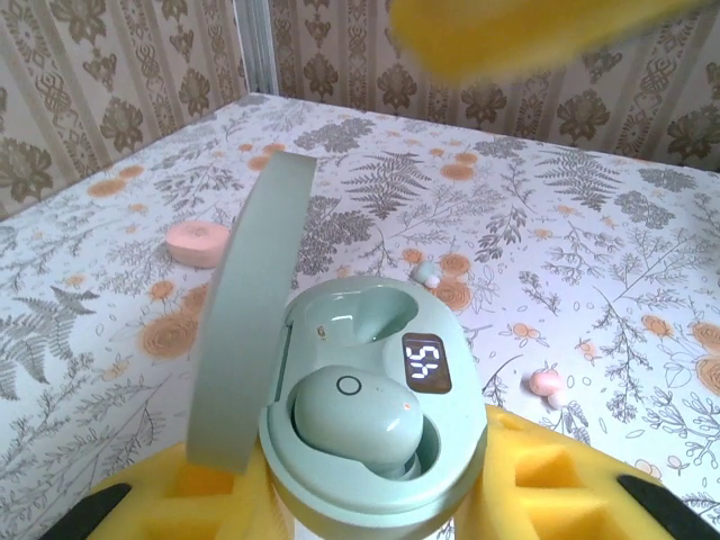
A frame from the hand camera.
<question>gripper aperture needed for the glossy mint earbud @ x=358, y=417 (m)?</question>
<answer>My estimate is 0.014 meters.</answer>
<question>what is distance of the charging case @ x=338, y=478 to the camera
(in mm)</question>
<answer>The depth is 63 millimeters.</answer>
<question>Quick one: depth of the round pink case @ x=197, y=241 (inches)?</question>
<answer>15.0 inches.</answer>
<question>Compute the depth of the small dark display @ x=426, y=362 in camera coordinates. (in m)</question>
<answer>The small dark display @ x=426, y=362 sits about 0.083 meters away.</answer>
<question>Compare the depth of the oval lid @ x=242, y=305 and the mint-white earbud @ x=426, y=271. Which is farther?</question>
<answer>The mint-white earbud, by depth.</answer>
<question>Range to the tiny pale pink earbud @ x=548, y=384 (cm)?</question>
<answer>Its depth is about 28.4 centimeters.</answer>
